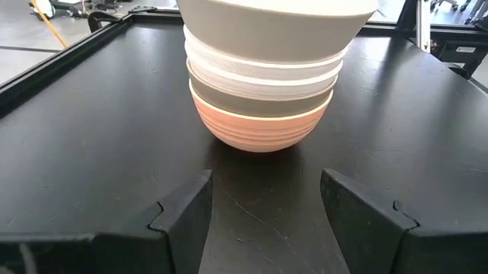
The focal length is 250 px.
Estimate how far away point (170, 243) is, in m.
0.060
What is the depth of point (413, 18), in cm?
63.5
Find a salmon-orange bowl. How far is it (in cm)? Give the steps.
Pixel: (256, 134)
Opposite edges: (200, 117), (317, 122)
Apparent span = √((317 - 200)² + (122 - 117)²) = 117 px
Actual span ≈ 11.3 cm
Depth = focal length × actual span / apparent span = 250 × 11.3 / 117 = 24.1 cm
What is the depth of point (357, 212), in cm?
7.8
